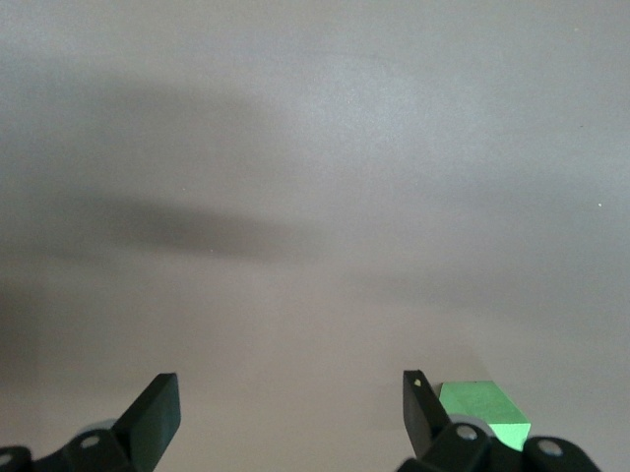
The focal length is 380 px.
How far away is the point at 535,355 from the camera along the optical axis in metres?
0.402

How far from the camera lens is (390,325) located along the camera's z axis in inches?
14.35

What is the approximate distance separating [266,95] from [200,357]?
23.4 cm

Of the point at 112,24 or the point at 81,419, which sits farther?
the point at 81,419

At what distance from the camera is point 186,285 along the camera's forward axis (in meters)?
0.323

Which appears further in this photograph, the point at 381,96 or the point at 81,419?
the point at 81,419

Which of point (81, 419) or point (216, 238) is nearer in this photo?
point (216, 238)

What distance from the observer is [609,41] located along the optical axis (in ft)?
1.009

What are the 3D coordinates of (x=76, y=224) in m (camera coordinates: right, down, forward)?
(-0.188, -0.010, 0.294)

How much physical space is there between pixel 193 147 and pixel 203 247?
3.19 inches

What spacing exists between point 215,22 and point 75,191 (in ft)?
0.534

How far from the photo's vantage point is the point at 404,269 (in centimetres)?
34.8

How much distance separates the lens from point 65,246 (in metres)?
0.298

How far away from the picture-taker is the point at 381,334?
36.6 cm

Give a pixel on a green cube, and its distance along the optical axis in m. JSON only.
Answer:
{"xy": [482, 407], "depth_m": 0.367}

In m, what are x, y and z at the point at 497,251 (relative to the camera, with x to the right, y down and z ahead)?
(0.169, 0.013, 0.355)

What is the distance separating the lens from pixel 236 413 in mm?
370

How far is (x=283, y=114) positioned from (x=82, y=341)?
0.257m
